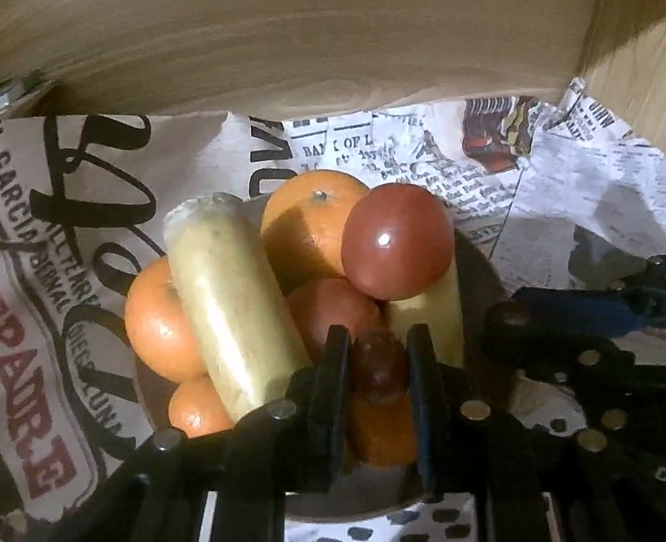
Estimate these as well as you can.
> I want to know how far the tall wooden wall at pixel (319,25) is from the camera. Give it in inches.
Approximately 9.4 inches.
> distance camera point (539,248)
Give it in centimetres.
Approximately 23.1 centimetres.
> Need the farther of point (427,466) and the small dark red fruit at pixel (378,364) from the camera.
The small dark red fruit at pixel (378,364).
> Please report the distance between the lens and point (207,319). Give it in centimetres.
Approximately 11.9 centimetres.
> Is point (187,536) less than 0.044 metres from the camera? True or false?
False.
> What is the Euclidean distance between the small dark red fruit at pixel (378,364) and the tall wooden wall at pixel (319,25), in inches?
Approximately 9.6 inches.
